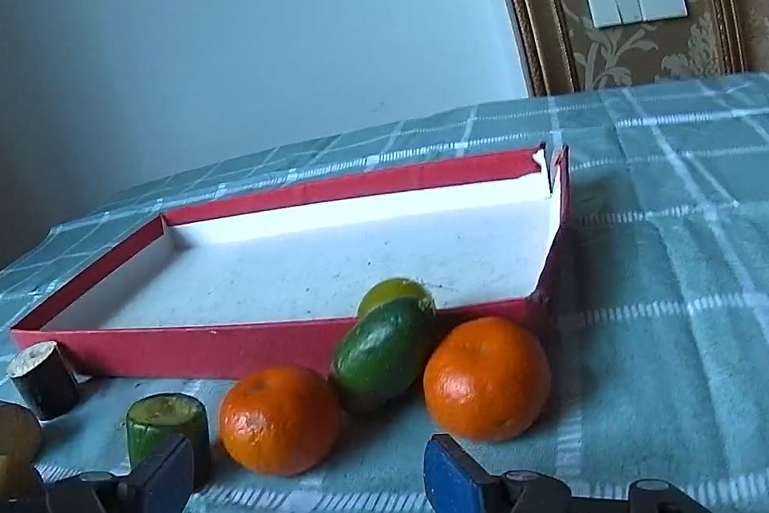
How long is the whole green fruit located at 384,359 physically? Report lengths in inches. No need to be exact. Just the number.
2

